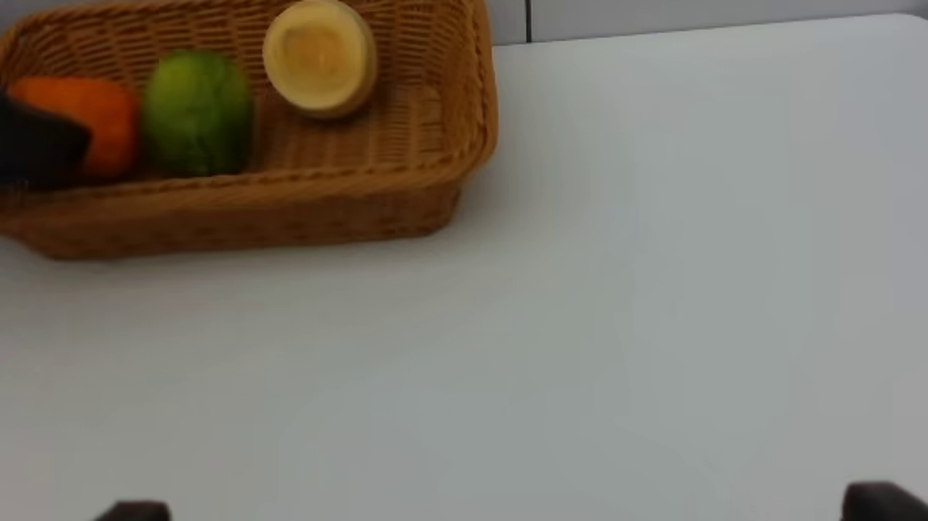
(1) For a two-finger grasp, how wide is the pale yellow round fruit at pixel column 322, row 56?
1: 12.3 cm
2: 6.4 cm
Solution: 2
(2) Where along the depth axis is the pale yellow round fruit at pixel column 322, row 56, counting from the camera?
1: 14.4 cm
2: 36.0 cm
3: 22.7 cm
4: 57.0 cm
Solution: 4
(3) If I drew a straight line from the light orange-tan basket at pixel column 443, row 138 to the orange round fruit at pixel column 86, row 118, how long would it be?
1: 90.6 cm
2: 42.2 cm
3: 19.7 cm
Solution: 3
